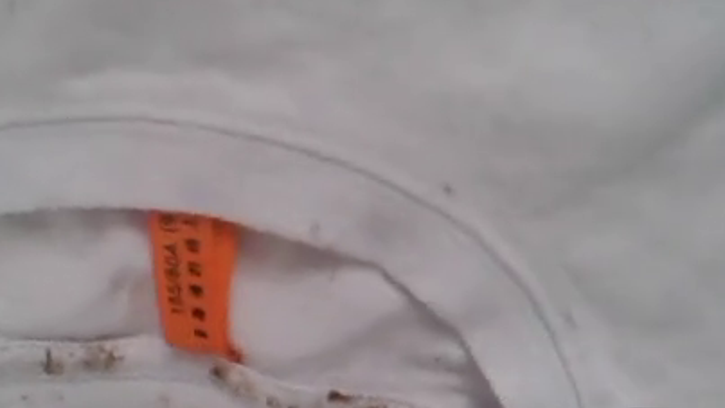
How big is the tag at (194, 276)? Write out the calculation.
Physical size: about 3.0 cm
Endpoints: (194, 215), (196, 352)
Apparent size = sqrt((196 - 194)^2 + (352 - 215)^2) = 137 px
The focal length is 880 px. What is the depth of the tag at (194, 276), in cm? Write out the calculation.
Distance = focal length * physical size / apparent size = 880 * 3.0 / 137 = 19.3 cm
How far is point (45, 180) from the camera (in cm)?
18.8
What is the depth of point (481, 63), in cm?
17.0
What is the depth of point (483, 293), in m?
0.186
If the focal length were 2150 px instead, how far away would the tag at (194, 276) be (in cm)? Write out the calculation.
Distance = focal length * physical size / apparent size = 2150 * 3.0 / 137 = 47.1 cm
